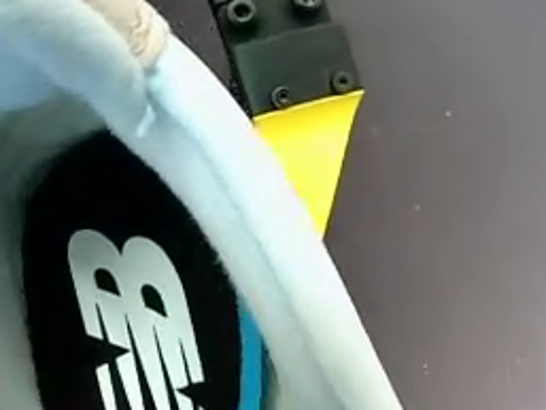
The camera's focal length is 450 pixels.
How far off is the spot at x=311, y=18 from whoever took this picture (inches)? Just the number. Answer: 3.0
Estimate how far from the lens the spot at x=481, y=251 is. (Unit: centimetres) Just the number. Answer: 13.9
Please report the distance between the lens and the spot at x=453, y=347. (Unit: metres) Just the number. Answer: 0.132
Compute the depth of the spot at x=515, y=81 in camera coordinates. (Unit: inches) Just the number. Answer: 6.1
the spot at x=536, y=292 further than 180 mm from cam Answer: no
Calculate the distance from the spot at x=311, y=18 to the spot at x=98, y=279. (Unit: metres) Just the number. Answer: 0.089
